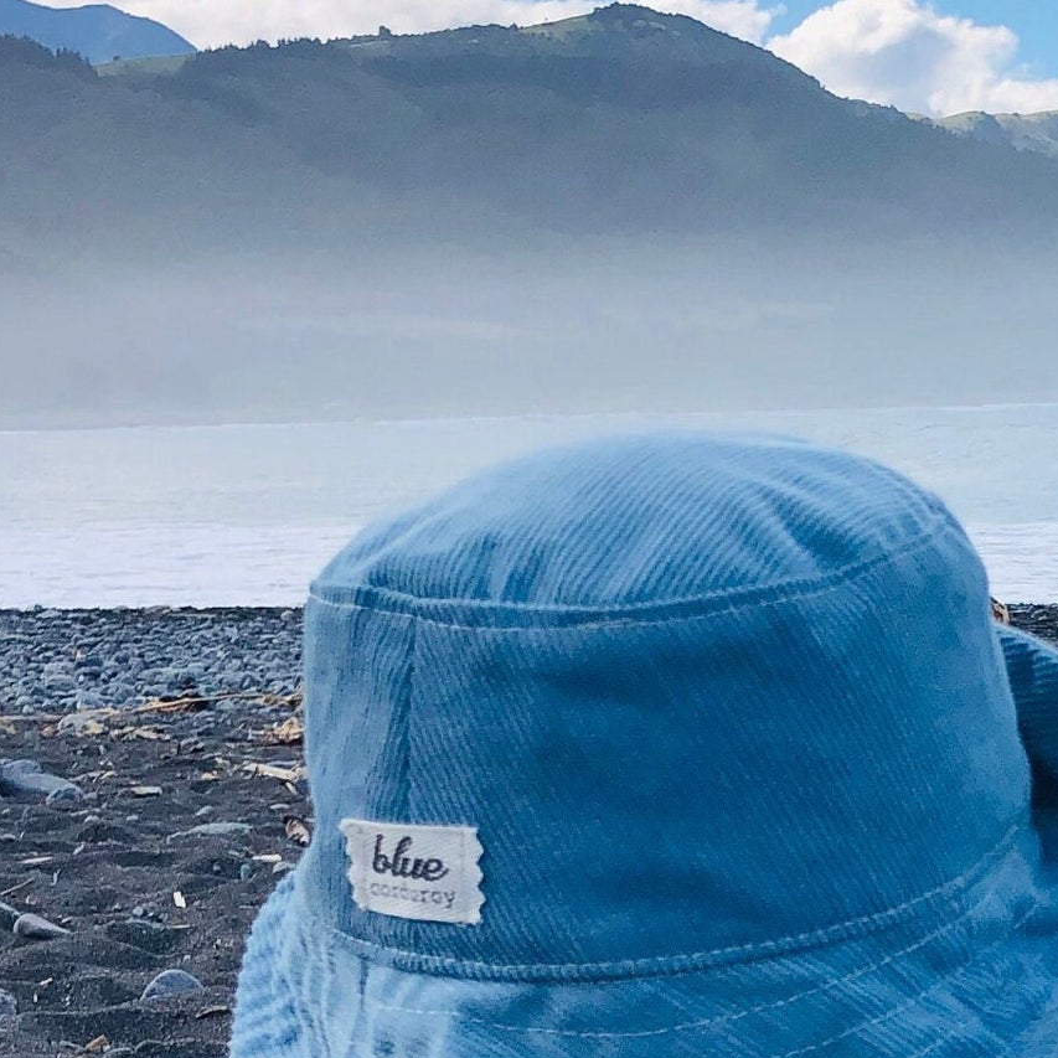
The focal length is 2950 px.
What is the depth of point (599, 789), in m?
0.73
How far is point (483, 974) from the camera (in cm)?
75.0
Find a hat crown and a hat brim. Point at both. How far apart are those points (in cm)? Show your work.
Hat crown: pixel (651, 710), depth ≈ 72.5 cm
Hat brim: pixel (724, 1036), depth ≈ 73.5 cm
Difference across the image ≈ 8.3 cm
Depth difference = 73.5 − 72.5 = 1.0 cm
Distance = √(difference across the image² + depth difference²) = √(8.3² + 1.0²) = 8.4 cm
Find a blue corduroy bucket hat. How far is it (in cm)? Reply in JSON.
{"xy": [689, 865], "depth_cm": 73.0}
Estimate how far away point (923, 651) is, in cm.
75.0
